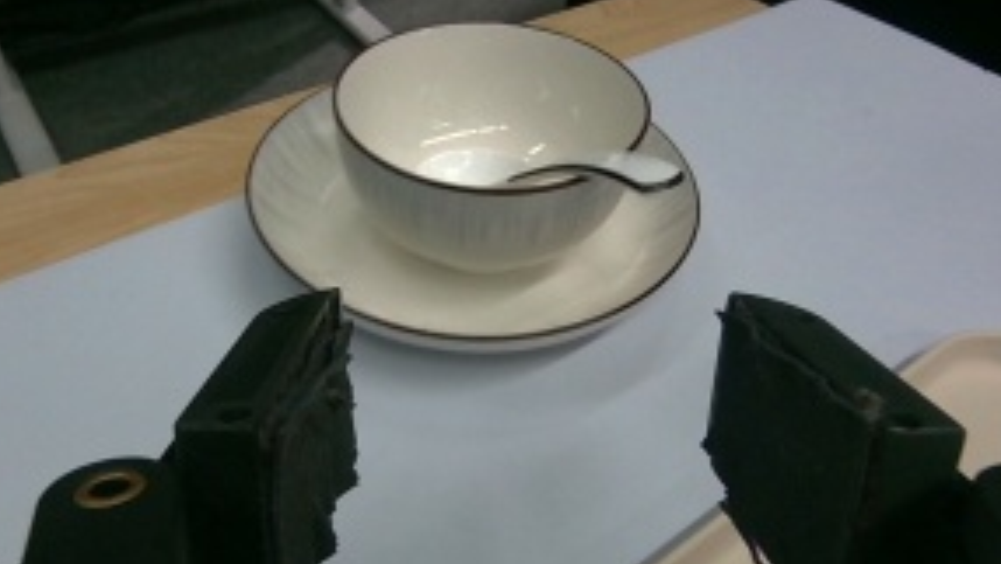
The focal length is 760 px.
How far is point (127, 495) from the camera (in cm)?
6.8
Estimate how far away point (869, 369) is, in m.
0.082
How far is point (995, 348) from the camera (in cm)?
28.7
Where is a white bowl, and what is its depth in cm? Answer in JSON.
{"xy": [474, 103], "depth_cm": 32.0}
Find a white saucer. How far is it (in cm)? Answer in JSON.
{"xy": [432, 306], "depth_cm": 28.6}
